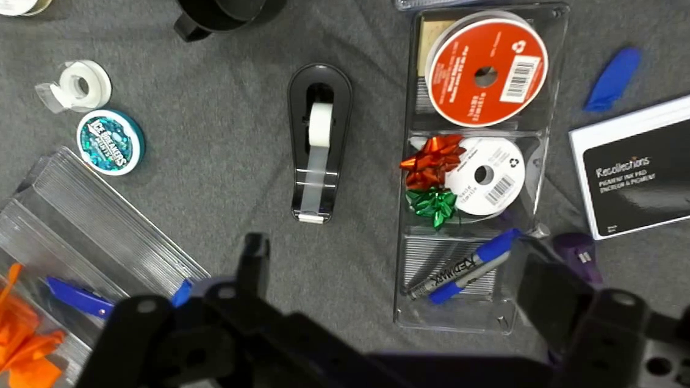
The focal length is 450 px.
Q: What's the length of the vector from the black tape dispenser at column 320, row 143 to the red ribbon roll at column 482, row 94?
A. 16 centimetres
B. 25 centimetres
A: A.
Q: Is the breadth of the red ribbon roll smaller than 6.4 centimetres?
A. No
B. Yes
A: A.
